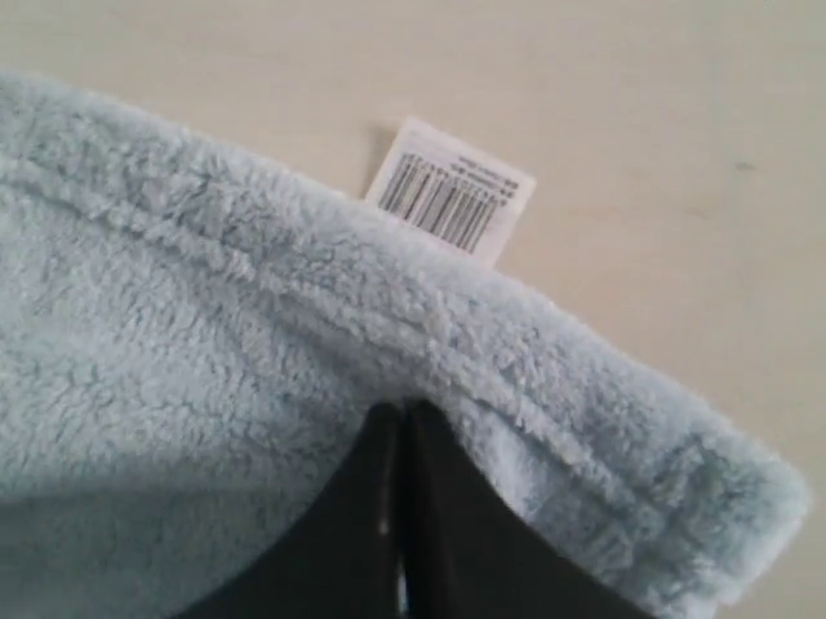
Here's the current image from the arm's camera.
**For the towel at pixel (211, 315) to come early in a sideways sweep across the picture, which side should the sweep start on, right or left?**
Left.

**For someone being photographed and looking back at this camera, is the towel at pixel (211, 315) on their right or left?**
Right.

